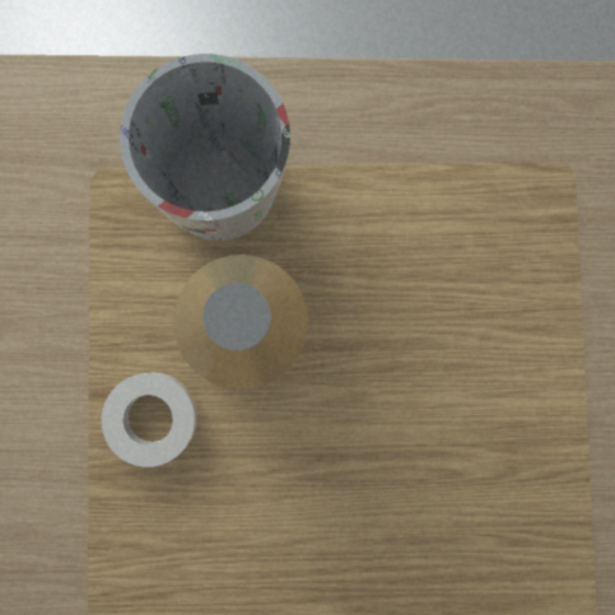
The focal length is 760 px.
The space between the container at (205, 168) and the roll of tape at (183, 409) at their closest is 9.3 centimetres.
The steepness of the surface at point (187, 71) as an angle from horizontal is 88°.
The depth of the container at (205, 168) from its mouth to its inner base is 11.2 centimetres.
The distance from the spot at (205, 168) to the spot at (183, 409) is 16.2 centimetres.
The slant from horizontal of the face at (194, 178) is 0°.
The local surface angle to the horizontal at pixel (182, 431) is 0°.
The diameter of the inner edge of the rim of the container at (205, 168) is 8.2 centimetres.
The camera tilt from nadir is 5°.
